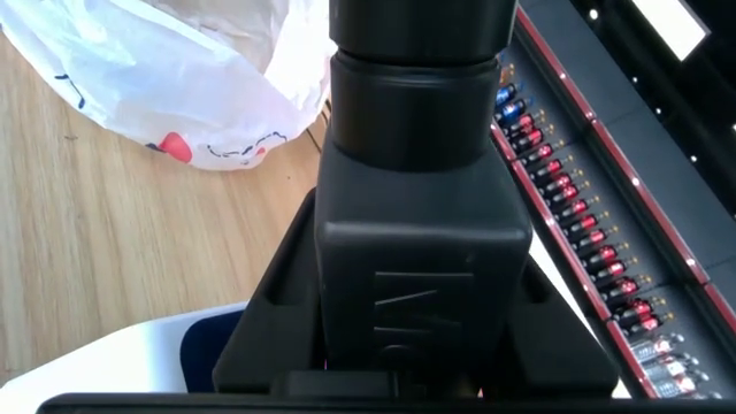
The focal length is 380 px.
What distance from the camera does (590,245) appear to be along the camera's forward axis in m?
1.607

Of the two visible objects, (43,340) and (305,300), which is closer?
(305,300)

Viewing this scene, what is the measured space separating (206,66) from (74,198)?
0.086 metres

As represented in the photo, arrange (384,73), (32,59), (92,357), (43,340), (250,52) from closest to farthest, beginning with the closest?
1. (384,73)
2. (92,357)
3. (43,340)
4. (32,59)
5. (250,52)

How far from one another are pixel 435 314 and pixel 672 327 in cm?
203.3

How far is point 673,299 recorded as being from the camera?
158.0 centimetres

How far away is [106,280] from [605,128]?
193.8cm

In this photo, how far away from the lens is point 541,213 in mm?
1643

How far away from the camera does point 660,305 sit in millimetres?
1598

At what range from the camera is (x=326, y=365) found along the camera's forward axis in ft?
0.252

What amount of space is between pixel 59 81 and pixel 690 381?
6.448 feet

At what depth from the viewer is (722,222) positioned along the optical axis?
1532 millimetres

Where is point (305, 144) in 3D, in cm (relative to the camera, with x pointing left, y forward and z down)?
(7.2, 44.7, -7.7)

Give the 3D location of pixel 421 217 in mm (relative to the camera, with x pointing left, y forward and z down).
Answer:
(-9, 60, 1)

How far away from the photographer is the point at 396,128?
2.53 inches

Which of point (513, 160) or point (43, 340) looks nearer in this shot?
point (43, 340)

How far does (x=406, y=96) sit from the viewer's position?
61 millimetres

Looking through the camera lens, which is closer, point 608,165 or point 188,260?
point 188,260

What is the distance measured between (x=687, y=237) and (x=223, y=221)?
1.928 m

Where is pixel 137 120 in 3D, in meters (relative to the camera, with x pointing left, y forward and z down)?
(0.110, 0.180, -0.043)

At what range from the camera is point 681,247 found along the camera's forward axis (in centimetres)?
151.7

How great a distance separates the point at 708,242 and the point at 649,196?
288mm

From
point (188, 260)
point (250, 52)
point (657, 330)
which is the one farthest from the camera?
point (657, 330)
